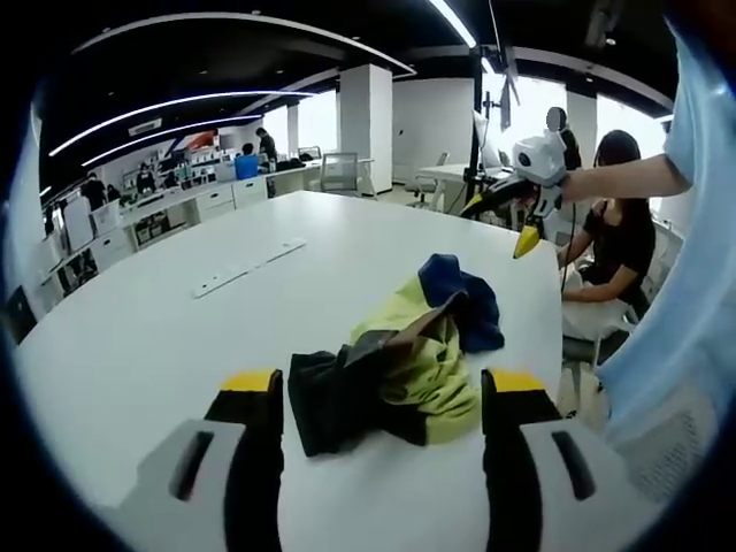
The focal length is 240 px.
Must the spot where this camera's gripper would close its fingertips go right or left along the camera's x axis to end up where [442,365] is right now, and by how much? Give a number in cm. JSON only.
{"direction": "right", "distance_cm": 6.2}

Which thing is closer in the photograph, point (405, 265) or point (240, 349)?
point (240, 349)

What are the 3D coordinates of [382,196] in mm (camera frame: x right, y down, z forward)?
(45, -1376, 4411)

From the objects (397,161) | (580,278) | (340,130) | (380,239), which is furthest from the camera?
(397,161)

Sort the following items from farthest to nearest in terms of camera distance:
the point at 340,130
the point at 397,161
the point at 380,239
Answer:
the point at 397,161, the point at 340,130, the point at 380,239

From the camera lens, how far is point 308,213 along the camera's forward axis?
807 millimetres

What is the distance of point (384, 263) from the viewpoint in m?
0.479

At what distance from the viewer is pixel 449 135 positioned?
4182 mm

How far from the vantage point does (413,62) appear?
338.5 cm

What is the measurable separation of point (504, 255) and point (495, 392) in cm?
50.0

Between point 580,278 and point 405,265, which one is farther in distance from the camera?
point 580,278

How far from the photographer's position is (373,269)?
0.458 m

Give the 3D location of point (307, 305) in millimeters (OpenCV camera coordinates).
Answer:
(-112, 55, 361)

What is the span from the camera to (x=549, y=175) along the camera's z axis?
262mm

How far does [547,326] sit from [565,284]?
0.642 meters

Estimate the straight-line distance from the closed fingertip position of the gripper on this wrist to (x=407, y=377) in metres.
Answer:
0.087

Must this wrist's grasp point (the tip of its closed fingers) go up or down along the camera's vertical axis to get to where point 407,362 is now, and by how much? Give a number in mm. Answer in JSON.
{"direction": "down", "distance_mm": 29}

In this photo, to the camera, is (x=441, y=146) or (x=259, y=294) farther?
(x=441, y=146)

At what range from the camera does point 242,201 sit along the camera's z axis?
205.3 cm

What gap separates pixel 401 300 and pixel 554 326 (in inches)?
9.92

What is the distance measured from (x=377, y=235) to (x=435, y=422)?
48.7 centimetres

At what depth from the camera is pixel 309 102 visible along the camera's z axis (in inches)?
195.23

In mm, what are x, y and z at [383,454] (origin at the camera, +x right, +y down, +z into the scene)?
(3, 165, 170)

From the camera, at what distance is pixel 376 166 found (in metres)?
4.216

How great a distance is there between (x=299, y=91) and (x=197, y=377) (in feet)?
21.306

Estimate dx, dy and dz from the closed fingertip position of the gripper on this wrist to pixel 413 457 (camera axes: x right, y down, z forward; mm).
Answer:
(32, 117, 43)

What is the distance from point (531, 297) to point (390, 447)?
1.137 feet
